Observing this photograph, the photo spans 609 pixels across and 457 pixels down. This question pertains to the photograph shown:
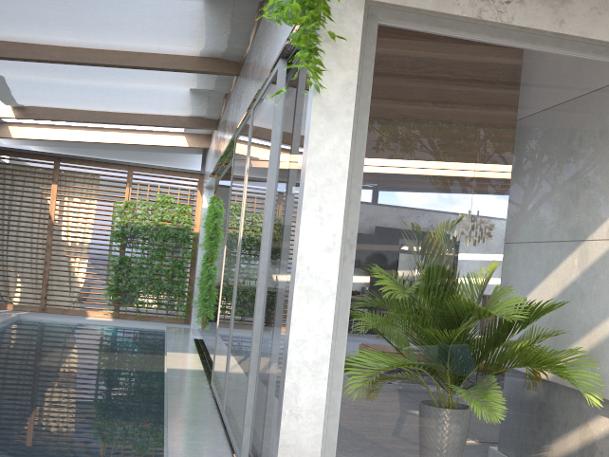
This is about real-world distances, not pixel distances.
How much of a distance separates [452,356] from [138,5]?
197 inches

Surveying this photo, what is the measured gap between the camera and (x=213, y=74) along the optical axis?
9.62 m

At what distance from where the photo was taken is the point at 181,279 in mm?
17090

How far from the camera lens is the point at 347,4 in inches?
161

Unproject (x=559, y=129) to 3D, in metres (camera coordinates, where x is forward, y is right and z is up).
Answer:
(4.31, 1.32, 0.51)

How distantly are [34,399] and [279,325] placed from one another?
3649 mm

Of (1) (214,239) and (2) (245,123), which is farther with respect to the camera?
(1) (214,239)

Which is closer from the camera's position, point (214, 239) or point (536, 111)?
point (536, 111)

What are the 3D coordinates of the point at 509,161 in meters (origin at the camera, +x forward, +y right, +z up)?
(4.26, 1.05, 0.34)

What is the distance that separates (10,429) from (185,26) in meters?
4.01

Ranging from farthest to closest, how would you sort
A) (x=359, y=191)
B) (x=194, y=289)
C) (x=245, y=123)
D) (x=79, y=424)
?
(x=194, y=289) → (x=245, y=123) → (x=79, y=424) → (x=359, y=191)

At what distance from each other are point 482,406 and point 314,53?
194 cm

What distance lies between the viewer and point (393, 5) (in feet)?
13.6

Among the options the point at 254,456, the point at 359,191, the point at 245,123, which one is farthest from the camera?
the point at 245,123

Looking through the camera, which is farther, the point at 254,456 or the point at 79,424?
the point at 79,424

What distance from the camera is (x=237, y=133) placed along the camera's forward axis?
29.3 ft

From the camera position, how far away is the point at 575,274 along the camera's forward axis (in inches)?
169

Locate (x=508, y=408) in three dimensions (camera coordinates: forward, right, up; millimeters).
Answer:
(4216, 1048, -921)

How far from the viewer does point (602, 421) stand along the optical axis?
4301mm

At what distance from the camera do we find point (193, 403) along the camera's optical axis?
790 centimetres

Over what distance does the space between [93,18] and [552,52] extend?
16.5ft

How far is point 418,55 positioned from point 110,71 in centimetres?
681

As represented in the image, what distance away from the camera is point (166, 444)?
6346mm
